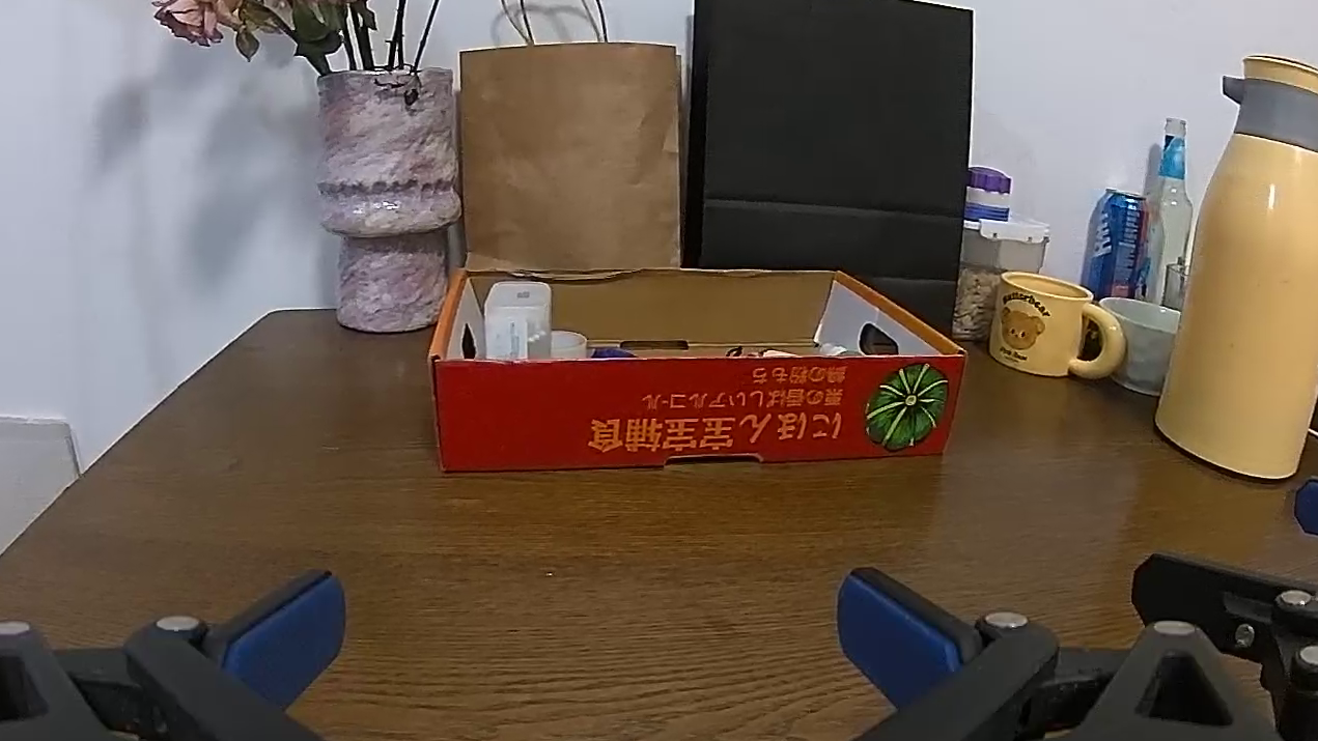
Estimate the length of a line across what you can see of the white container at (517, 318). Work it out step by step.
True span ≈ 4.3 cm
Edges: (483, 321), (551, 319)
Span in pixels = √((551 − 483)² + (321 − 319)²) = 68 px
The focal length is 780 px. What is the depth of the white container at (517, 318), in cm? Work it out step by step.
Distance from the camera = focal length × true span ÷ span in pixels = 780 × 4.3 ÷ 68 = 49.3 cm
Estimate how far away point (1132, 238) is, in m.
0.72
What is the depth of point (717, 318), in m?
0.66
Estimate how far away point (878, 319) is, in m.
0.57
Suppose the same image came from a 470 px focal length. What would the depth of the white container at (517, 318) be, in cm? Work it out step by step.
Distance from the camera = focal length × true span ÷ span in pixels = 470 × 4.3 ÷ 68 = 29.7 cm
